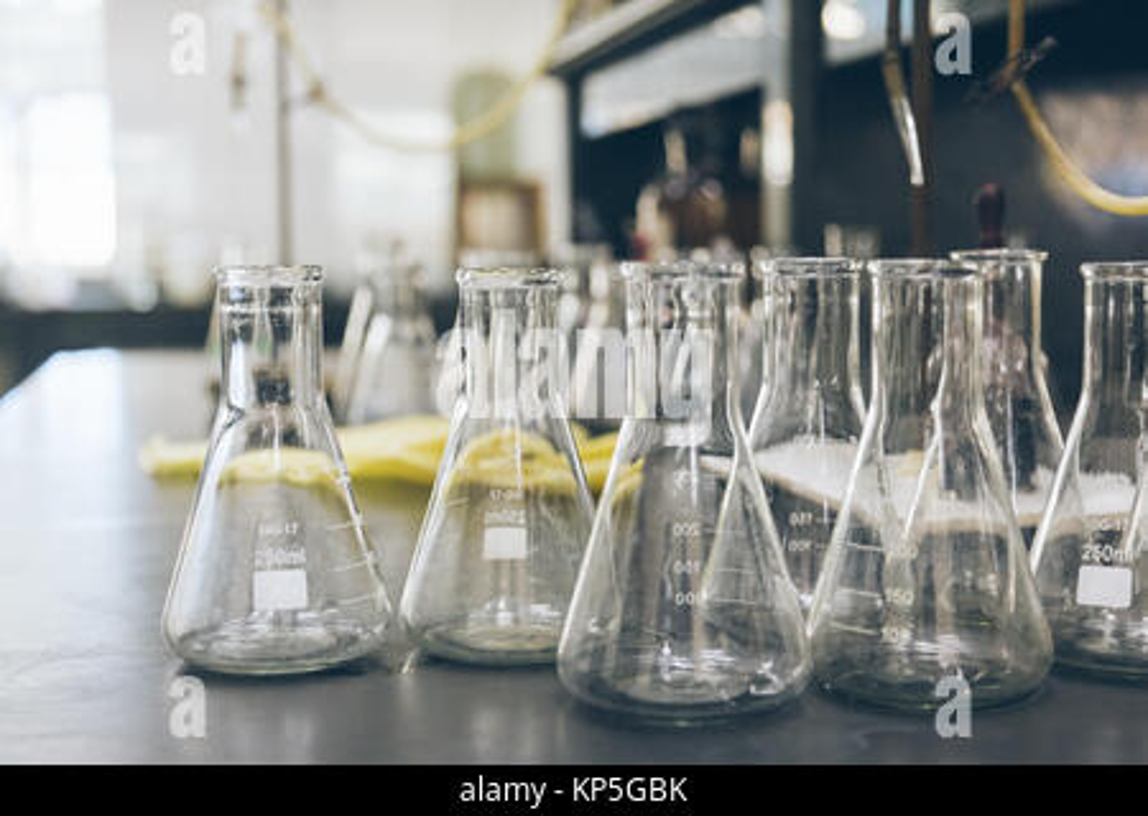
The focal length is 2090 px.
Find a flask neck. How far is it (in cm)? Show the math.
Pixel: (684, 350)
Edges: (679, 279), (687, 422)
Size in the image = sqrt((687 - 679)^2 + (422 - 279)^2) = 143 px
Real size: about 4.7 cm
Depth = focal length * real size / size in the image = 2090 * 4.7 / 143 = 68.7 cm
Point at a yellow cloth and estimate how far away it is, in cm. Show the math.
Pixel: (386, 457)
Edges: (141, 457), (610, 452)
Size in the image = sqrt((610 - 141)^2 + (457 - 452)^2) = 469 px
Real size: about 26.8 cm
Depth = focal length * real size / size in the image = 2090 * 26.8 / 469 = 119.4 cm
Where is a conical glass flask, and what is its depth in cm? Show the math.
Pixel: (682, 529)
Edges: (682, 263), (687, 722)
Size in the image = sqrt((687 - 682)^2 + (722 - 263)^2) = 459 px
Real size: about 15.1 cm
Depth = focal length * real size / size in the image = 2090 * 15.1 / 459 = 68.8 cm
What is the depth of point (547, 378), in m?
0.755
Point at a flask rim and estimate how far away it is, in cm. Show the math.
Pixel: (682, 271)
Edges: (618, 271), (743, 269)
Size in the image = sqrt((743 - 618)^2 + (271 - 269)^2) = 125 px
Real size: about 4.1 cm
Depth = focal length * real size / size in the image = 2090 * 4.1 / 125 = 68.6 cm
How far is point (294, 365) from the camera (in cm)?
75.6
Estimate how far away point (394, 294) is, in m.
1.367
